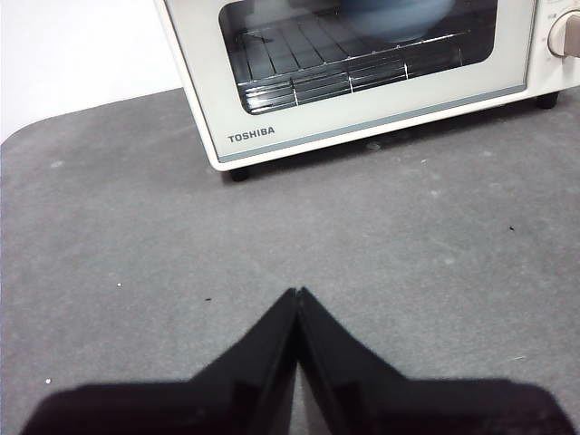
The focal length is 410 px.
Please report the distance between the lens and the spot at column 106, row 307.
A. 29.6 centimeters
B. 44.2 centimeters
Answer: A.
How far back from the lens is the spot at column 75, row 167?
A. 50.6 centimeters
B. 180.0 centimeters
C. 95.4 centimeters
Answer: A.
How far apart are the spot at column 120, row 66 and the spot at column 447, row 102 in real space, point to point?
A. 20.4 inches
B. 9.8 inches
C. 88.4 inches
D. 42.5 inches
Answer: A.
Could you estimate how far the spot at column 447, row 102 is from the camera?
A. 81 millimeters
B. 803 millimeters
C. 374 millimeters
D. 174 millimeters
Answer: C.
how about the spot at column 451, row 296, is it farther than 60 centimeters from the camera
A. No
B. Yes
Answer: A.
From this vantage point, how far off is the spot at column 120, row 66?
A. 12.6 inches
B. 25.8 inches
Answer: B.
